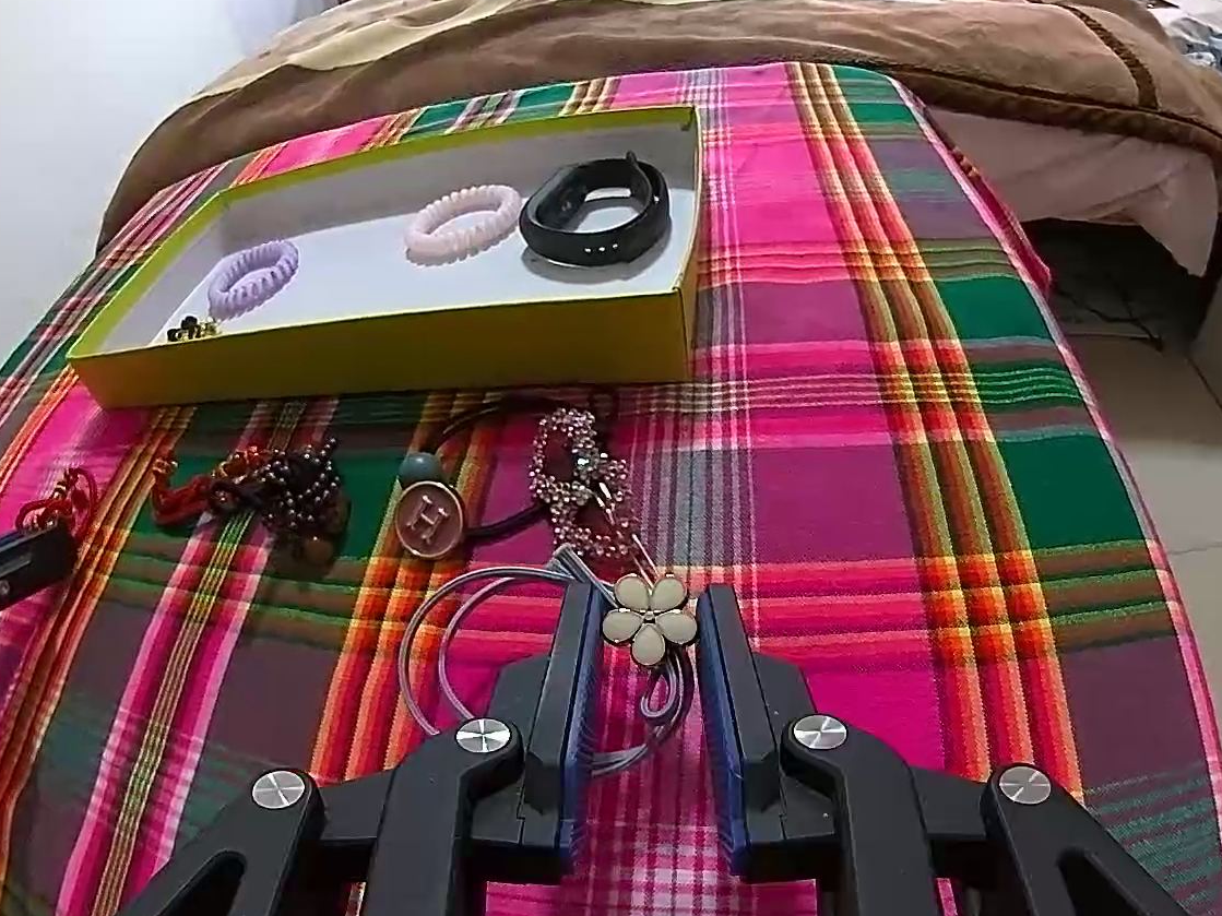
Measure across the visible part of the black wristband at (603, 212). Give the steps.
Physical size: about 5.8 cm
Edges: (520, 229), (669, 200)
Size in the image = sqrt((669 - 520)^2 + (229 - 200)^2) = 152 px
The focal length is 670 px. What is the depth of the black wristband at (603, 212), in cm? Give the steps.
Depth = focal length * physical size / size in the image = 670 * 5.8 / 152 = 25.6 cm
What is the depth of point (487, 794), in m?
0.068
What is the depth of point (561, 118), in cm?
28.6
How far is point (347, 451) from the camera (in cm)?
20.1
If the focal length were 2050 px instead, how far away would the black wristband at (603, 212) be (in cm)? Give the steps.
Depth = focal length * physical size / size in the image = 2050 * 5.8 / 152 = 78.2 cm
